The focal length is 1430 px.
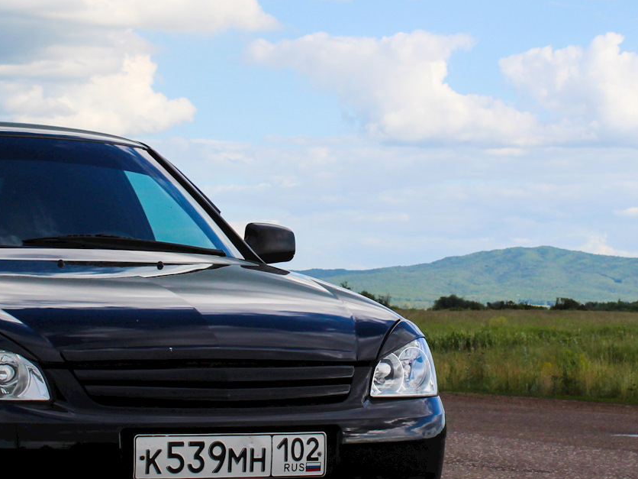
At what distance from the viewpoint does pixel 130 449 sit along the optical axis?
4.40 m

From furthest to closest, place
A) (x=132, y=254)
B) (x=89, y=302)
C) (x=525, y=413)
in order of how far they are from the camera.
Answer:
(x=525, y=413) > (x=132, y=254) > (x=89, y=302)

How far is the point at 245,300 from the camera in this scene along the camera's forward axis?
16.3 feet

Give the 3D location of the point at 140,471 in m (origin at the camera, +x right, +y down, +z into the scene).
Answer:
(-0.54, 0.71, 4.41)

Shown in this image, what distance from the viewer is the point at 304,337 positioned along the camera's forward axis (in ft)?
15.7

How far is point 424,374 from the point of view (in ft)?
16.7

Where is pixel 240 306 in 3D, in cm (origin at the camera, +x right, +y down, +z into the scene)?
(-27, 23, 486)

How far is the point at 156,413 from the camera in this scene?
4443 millimetres

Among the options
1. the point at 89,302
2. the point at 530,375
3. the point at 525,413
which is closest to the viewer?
the point at 89,302

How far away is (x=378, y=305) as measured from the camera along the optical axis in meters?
5.47

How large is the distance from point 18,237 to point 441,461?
6.30 feet

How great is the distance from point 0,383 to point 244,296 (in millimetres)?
984

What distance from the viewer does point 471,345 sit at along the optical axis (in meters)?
39.8

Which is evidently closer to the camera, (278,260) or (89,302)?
(89,302)

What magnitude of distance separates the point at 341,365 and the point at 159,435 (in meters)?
0.70

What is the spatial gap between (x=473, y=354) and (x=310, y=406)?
23734mm

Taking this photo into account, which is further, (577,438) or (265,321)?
(577,438)

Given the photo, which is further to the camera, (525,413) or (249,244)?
(525,413)

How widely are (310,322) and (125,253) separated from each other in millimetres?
1125

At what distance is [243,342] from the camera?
4.62 metres

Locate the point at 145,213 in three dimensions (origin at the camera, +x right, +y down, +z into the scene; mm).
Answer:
(-753, -113, 6201)

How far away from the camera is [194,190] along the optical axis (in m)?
6.56

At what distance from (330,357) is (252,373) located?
0.32m
